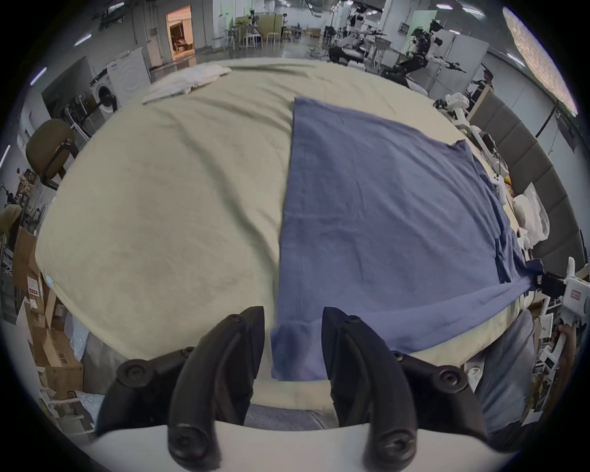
Q1. Estimate the real-world distance between the spot at 415,123 and the spot at 216,312. Round it. Say it as you would aloud.
A1. Sixty-one centimetres.

Q2. closest to cam between the spot at 272,287 and the spot at 415,123?
A2. The spot at 272,287.

Q3. distance from camera to the spot at 314,260? Round it. Say it as you would aloud.
A3. Seventeen centimetres.

